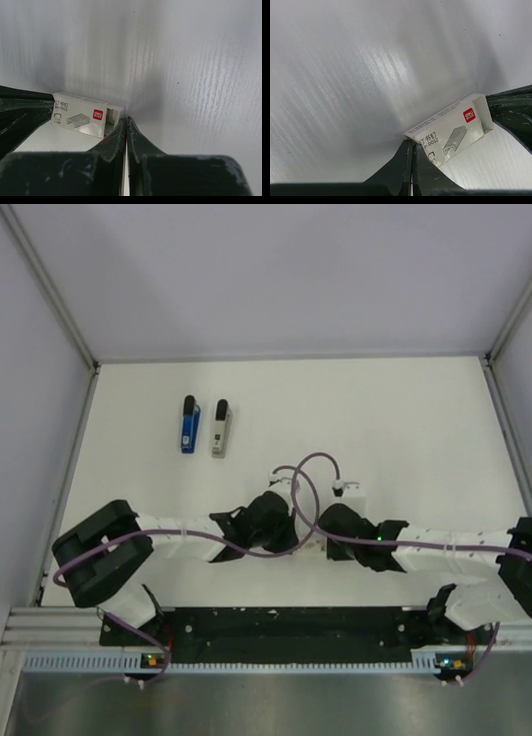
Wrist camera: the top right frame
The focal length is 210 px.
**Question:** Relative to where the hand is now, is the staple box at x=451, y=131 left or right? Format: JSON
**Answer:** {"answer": "right"}

